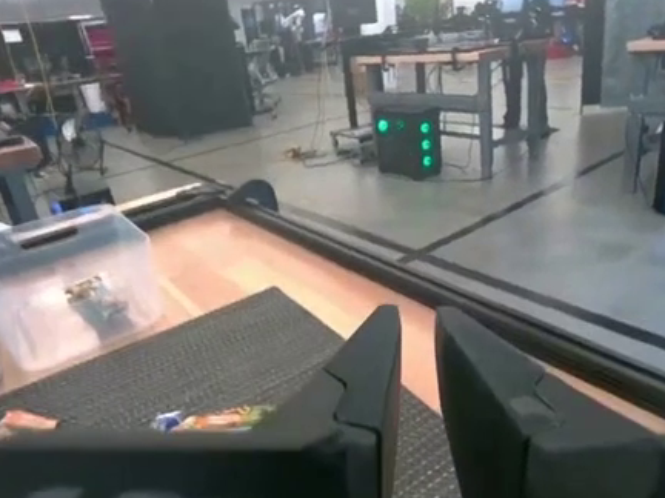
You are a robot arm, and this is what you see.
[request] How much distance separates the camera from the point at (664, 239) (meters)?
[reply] Its depth is about 2.198 meters.
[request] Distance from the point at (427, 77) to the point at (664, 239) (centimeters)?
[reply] Somewhere around 191.6 centimeters.
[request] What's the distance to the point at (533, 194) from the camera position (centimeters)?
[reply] Roughly 289.2 centimeters from the viewpoint.
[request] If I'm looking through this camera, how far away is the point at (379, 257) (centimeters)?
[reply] 51.4 centimeters.
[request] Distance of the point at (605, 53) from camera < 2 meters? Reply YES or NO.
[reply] NO
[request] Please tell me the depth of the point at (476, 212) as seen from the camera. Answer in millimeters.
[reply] Around 2721 millimeters.
